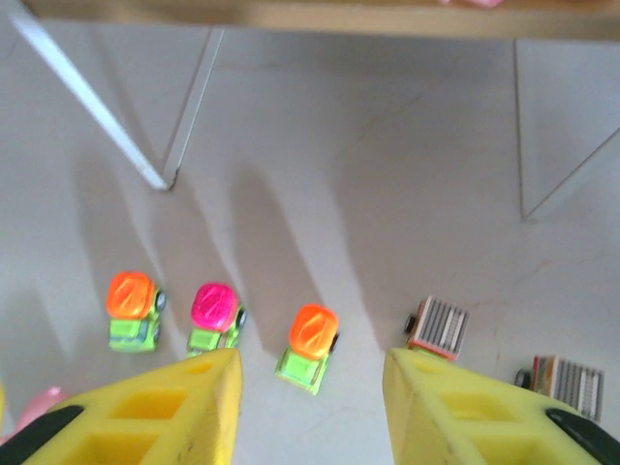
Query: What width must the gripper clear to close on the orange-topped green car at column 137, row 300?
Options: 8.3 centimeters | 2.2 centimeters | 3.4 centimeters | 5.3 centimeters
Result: 3.4 centimeters
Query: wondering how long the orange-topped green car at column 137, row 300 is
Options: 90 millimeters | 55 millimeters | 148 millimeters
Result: 55 millimeters
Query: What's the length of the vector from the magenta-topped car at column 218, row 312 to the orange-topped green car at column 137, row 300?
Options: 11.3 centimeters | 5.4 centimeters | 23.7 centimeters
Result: 5.4 centimeters
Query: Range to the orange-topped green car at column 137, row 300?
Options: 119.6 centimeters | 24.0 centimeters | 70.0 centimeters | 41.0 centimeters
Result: 24.0 centimeters
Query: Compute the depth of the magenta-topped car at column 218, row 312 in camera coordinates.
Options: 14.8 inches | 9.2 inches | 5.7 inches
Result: 9.2 inches
